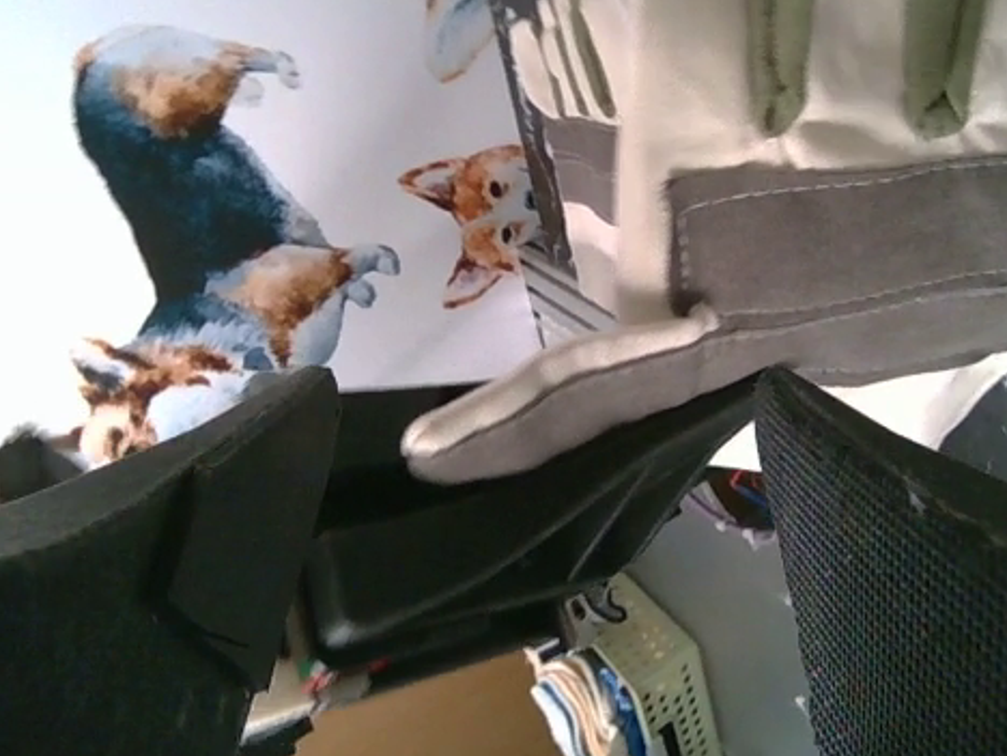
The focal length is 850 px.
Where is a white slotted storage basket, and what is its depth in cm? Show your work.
Location: (648, 649)
Opposite edges: (637, 697), (700, 656)
Span in pixels = √((700 - 637)² + (697 - 656)²) = 75 px
Actual span ≈ 7.4 cm
Depth = focal length · actual span / span in pixels = 850 · 7.4 / 75 = 83.9 cm
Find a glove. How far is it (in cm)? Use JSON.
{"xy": [887, 102], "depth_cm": 16.0}
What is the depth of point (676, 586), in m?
0.81
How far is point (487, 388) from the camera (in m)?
0.17
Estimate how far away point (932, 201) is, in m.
0.17
